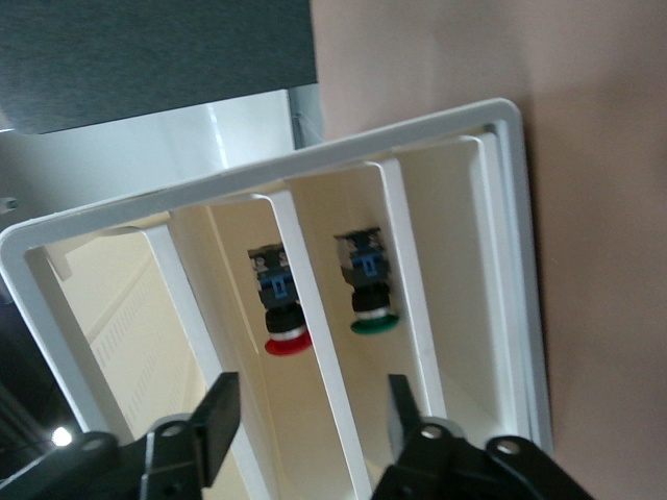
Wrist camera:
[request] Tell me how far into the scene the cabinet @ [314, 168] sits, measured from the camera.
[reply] 221 millimetres.
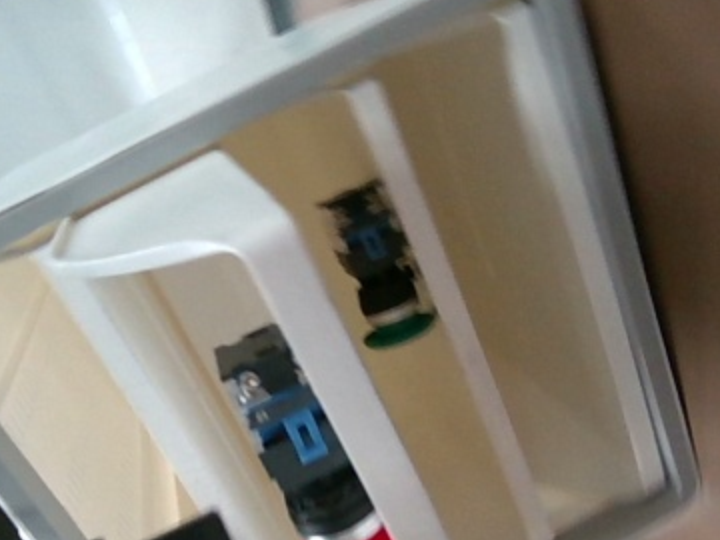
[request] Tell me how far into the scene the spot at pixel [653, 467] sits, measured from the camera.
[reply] 393 millimetres.
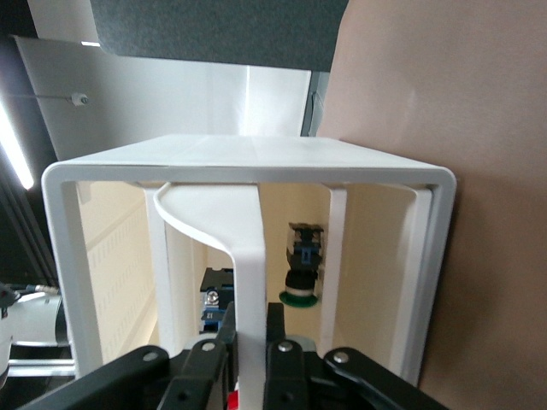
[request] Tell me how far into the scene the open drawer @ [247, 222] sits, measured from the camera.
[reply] 162 millimetres.
